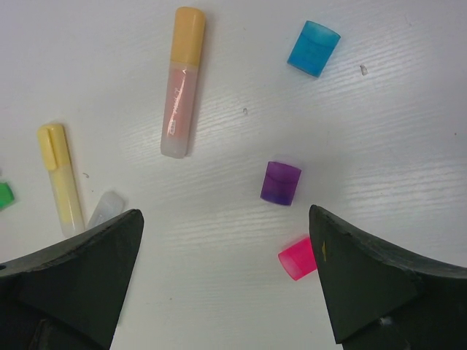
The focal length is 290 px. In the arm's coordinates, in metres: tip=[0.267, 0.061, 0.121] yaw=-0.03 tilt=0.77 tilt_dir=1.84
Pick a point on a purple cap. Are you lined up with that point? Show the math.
Purple cap: at (281, 178)
Going straight down, the gripper lands at: (261, 183)
Gap right in the image ≈ 0.018 m
Gap up in the image ≈ 0.007 m
Image right, in the arm's axes = (cos(yaw), sin(yaw)) = (cos(-0.03), sin(-0.03)) = (1.000, -0.030)
Image up, in the arm's axes = (-sin(yaw), cos(yaw)) = (0.030, 1.000)
Move = gap right × image right + gap up × image up = 0.018 × (1.000, -0.030) + 0.007 × (0.030, 1.000) = (0.018, 0.006) m
Goal = tip + move = (0.267, 0.061) + (0.018, 0.006) = (0.285, 0.067) m
Distance to move = √(0.018² + 0.006²) = 0.019 m
Lined up (within 0.02 m)? 0.019 < 0.02, so yes
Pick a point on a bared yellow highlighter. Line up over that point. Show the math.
Bared yellow highlighter: at (51, 134)
Going straight down, the gripper lands at: (261, 183)
Gap right in the image ≈ -0.201 m
Gap up in the image ≈ 0.043 m
Image right, in the arm's axes = (cos(yaw), sin(yaw)) = (cos(-0.03), sin(-0.03)) = (1.000, -0.030)
Image up, in the arm's axes = (-sin(yaw), cos(yaw)) = (0.030, 1.000)
Move = gap right × image right + gap up × image up = -0.201 × (1.000, -0.030) + 0.043 × (0.030, 1.000) = (-0.200, 0.049) m
Goal = tip + move = (0.267, 0.061) + (-0.200, 0.049) = (0.067, 0.110) m
Distance to move = √((-0.200)² + 0.049²) = 0.206 m
Already lined up (within 0.02 m)? 0.206 ≥ 0.02, so no
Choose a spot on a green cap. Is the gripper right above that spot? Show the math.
Green cap: at (7, 197)
Going straight down, the gripper lands at: (261, 183)
Gap right in the image ≈ -0.284 m
Gap up in the image ≈ -0.025 m
Image right, in the arm's axes = (cos(yaw), sin(yaw)) = (cos(-0.03), sin(-0.03)) = (1.000, -0.030)
Image up, in the arm's axes = (-sin(yaw), cos(yaw)) = (0.030, 1.000)
Move = gap right × image right + gap up × image up = -0.284 × (1.000, -0.030) + (-0.025) × (0.030, 1.000) = (-0.285, -0.016) m
Goal = tip + move = (0.267, 0.061) + (-0.285, -0.016) = (-0.018, 0.045) m
Distance to move = √((-0.285)² + (-0.016)²) = 0.285 m
Lined up (within 0.02 m)? 0.285 ≥ 0.02, so no
